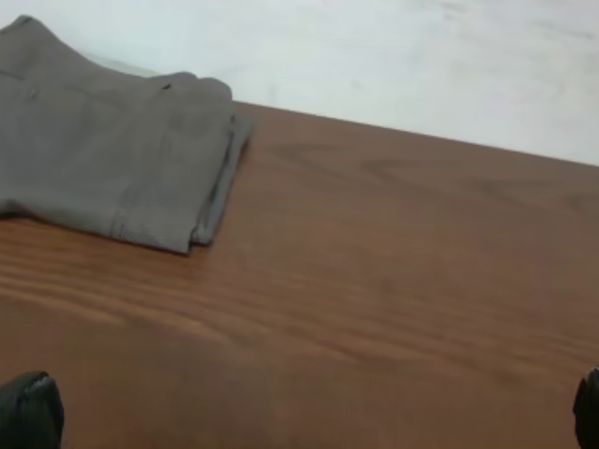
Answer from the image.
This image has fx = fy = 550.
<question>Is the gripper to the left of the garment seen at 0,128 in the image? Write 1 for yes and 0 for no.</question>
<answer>0</answer>
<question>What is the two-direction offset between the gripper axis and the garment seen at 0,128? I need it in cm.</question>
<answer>left 25 cm, down 6 cm</answer>
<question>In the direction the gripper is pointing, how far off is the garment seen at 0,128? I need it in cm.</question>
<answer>around 33 cm</answer>
